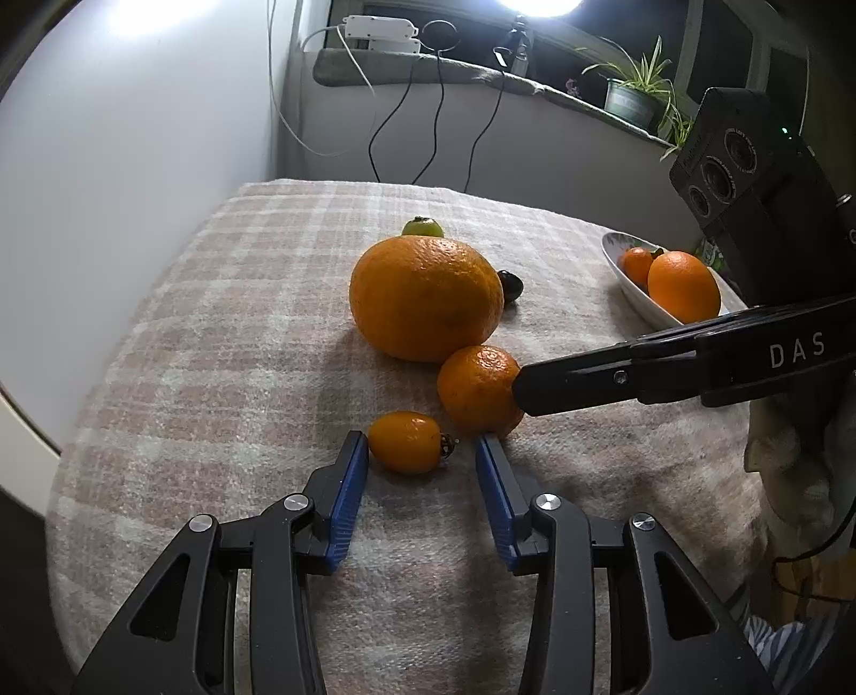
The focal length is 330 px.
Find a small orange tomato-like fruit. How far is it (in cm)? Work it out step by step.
Position in the image: (405, 440)
Endpoints: (368, 442), (443, 442)
Size in the image = 443 - 368 = 75 px
Actual size ≈ 2.7 cm
Distance = focal length × actual size / size in the image = 330 × 2.7 / 75 = 11.9 cm
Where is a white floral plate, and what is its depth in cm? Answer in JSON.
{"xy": [616, 242], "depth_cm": 28.1}
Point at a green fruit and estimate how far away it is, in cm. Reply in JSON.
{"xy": [420, 225], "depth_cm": 21.9}
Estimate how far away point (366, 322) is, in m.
0.137
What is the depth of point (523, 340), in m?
0.191
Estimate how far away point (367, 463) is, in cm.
11.6
